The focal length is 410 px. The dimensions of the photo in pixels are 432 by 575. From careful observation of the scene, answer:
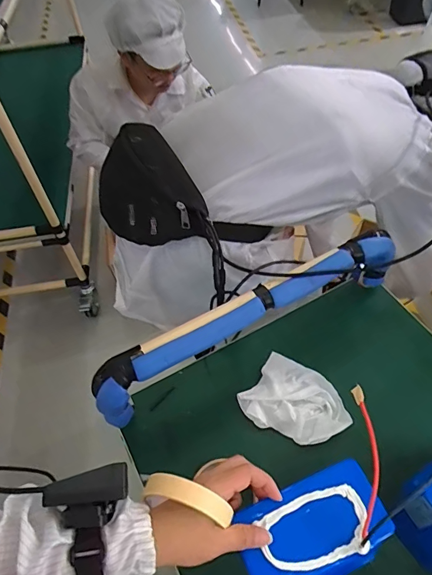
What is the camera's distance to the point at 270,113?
0.62 meters

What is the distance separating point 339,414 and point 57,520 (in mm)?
384

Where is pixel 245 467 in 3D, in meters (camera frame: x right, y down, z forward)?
(0.028, 0.174, 0.395)

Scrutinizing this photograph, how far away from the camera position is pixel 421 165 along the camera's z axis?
2.260ft

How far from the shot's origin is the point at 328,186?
0.64 metres

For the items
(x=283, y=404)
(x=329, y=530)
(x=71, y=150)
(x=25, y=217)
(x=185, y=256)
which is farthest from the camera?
(x=71, y=150)

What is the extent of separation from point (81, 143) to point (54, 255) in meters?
0.51

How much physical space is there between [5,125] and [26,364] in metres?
0.84

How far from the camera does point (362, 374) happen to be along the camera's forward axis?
0.66 metres

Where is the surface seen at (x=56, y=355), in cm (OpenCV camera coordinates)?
(-59.5, 25.5, 152.6)

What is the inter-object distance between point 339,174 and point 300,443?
0.41m

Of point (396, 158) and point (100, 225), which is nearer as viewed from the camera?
point (396, 158)

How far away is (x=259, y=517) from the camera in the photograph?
0.39 metres

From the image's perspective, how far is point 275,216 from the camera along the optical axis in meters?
0.64

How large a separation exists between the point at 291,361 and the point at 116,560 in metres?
0.38

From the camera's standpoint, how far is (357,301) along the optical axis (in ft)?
2.29

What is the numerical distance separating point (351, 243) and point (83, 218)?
112.4 centimetres

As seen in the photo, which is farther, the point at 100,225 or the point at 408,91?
the point at 100,225

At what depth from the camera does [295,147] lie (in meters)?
0.61

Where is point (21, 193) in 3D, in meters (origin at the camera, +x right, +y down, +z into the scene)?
(-0.557, -0.269, 1.173)

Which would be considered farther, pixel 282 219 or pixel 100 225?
pixel 100 225

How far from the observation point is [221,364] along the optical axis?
64.8 cm

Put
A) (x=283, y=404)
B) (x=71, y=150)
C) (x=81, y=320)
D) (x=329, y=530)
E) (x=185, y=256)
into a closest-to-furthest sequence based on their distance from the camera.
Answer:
1. (x=329, y=530)
2. (x=283, y=404)
3. (x=185, y=256)
4. (x=71, y=150)
5. (x=81, y=320)
